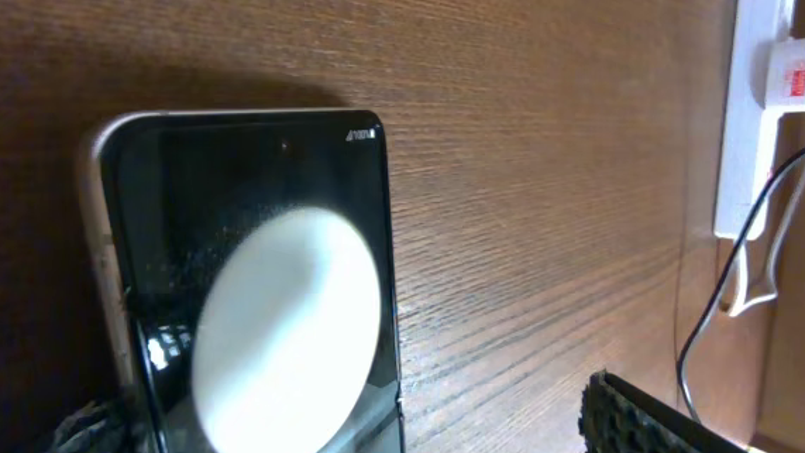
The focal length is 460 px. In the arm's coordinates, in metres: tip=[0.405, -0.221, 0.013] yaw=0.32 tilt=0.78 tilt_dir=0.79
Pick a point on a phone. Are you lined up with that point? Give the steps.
Phone: pixel (192, 175)
Spot straight below the gripper: (311, 350)
Gap right in the picture ≈ -0.035 m
Gap up in the picture ≈ 0.045 m
Picture right, in the arm's axes = (cos(yaw), sin(yaw)) = (cos(0.32), sin(0.32)) = (0.949, 0.315)
Picture up, in the arm's axes = (-sin(yaw), cos(yaw)) = (-0.315, 0.949)
Move = gap right × picture right + gap up × picture up = -0.035 × (0.949, 0.315) + 0.045 × (-0.315, 0.949) = (-0.047, 0.032) m
New position = tip + move = (0.405, -0.221) + (-0.047, 0.032) = (0.358, -0.189) m
Length of the move = √((-0.047)² + 0.032²) = 0.057 m
Lined up (within 0.02 m)? 0.057 ≥ 0.02, so no
